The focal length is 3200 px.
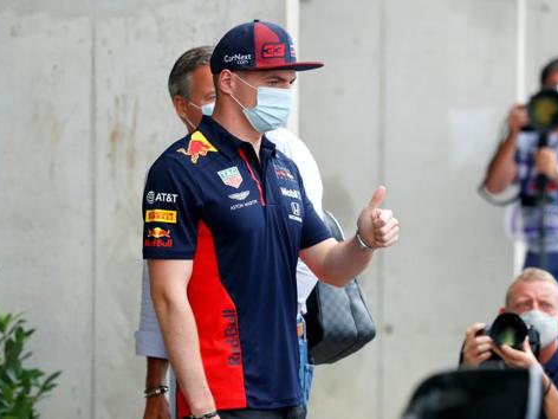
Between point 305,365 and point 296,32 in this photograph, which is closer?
point 305,365

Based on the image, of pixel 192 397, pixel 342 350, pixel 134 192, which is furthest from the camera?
pixel 134 192

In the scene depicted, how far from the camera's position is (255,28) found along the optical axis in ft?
28.2

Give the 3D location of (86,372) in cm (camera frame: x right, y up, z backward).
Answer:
(-76, -65, -1269)

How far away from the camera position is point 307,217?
884cm

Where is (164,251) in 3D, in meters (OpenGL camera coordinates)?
(-0.29, -0.11, -8.23)

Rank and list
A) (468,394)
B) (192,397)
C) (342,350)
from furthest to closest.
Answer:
(342,350), (192,397), (468,394)

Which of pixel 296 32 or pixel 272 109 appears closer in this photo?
pixel 272 109

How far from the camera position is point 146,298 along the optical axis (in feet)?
30.1

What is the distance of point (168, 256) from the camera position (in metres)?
8.23

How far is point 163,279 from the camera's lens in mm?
8242

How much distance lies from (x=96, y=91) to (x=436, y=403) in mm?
8416

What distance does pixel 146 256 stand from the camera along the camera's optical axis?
8.40 m

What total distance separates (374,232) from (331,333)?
4.41 ft

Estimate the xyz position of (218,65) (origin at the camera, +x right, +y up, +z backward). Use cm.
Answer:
(-17, 39, -878)

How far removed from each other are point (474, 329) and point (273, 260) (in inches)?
25.8

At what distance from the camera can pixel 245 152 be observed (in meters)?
8.59

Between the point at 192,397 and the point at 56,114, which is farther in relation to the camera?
the point at 56,114

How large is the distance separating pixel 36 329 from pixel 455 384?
8542mm

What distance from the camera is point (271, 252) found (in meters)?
8.39

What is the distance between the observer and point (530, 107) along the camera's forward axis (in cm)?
1579

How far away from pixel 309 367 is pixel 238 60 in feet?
3.51

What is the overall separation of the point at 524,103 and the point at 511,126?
467 mm
